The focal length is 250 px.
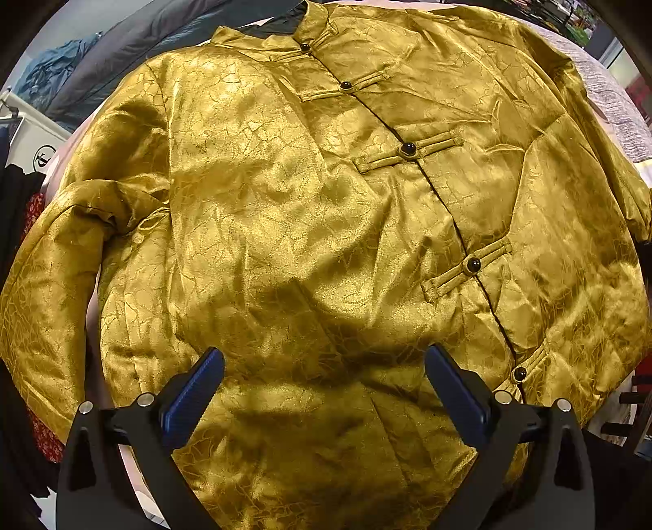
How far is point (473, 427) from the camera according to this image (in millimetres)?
61

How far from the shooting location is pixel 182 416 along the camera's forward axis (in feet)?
0.221

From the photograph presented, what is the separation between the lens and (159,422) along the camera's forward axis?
57 mm

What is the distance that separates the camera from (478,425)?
58 mm
